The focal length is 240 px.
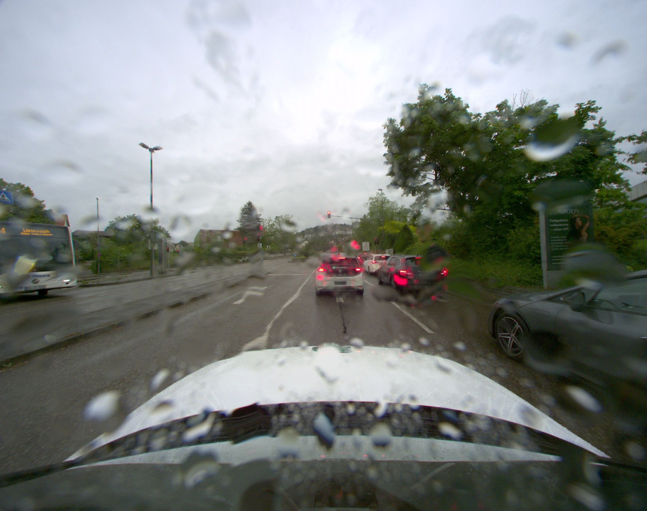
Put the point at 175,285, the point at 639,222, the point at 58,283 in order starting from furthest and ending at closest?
the point at 175,285 → the point at 58,283 → the point at 639,222

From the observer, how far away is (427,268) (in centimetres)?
781

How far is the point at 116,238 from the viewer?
6582cm

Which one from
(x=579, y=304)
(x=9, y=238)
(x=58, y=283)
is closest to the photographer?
(x=579, y=304)

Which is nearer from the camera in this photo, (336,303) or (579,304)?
(579,304)

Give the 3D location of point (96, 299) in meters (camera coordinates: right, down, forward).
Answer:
(-8.70, 1.66, 9.10)

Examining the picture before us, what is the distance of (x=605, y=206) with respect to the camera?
1678 centimetres

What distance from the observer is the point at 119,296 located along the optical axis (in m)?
9.72

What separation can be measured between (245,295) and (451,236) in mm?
11749

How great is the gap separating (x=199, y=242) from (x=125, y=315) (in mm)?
79401

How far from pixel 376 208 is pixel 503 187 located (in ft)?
156

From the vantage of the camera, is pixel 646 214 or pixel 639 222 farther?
pixel 639 222

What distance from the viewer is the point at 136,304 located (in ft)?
23.1

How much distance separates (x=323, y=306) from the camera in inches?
329

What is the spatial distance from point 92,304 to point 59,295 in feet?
13.1

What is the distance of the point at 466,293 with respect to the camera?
921 centimetres

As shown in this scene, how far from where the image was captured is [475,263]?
10.6 meters

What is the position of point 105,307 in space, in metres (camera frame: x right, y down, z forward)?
(-6.83, 1.61, 7.43)

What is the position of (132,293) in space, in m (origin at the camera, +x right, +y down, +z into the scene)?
(-8.41, 1.66, 10.40)

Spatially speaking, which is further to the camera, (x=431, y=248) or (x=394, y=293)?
(x=431, y=248)

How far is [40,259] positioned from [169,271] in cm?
1376

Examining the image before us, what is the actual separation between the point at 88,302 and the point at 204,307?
4.97 meters

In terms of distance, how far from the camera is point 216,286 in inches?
427
